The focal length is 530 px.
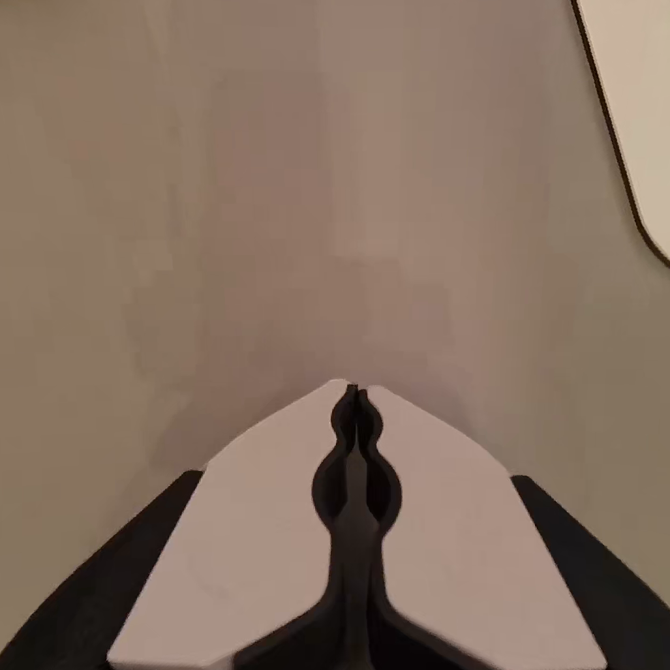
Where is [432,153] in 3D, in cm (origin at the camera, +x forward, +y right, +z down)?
(18.3, 3.2, -5.6)

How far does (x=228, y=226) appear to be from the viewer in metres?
0.167

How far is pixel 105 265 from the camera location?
0.159 metres

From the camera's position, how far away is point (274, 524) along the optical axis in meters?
0.081

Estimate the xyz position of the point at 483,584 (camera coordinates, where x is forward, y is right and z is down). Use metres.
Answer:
(0.069, 0.021, 0.036)

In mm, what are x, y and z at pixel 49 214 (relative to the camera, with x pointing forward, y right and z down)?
(163, -82, -32)

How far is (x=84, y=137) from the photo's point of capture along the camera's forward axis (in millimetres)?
173

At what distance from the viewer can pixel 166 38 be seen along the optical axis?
18.9 cm

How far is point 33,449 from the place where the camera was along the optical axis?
13.8cm

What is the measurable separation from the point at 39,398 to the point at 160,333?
3.6 cm

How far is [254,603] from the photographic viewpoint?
0.220ft

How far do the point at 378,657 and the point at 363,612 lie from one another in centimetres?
6.6

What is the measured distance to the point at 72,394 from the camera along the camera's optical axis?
14.4cm

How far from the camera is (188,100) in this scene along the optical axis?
182 millimetres
